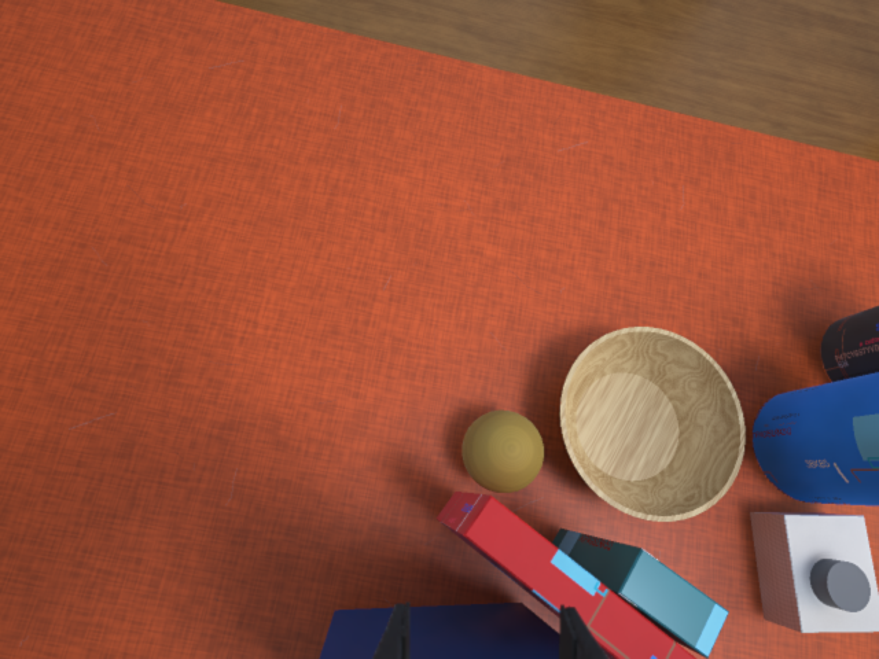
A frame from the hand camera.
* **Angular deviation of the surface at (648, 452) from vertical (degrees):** 90
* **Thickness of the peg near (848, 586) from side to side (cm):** 3
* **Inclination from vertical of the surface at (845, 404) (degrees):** 0
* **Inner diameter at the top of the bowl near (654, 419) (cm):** 11
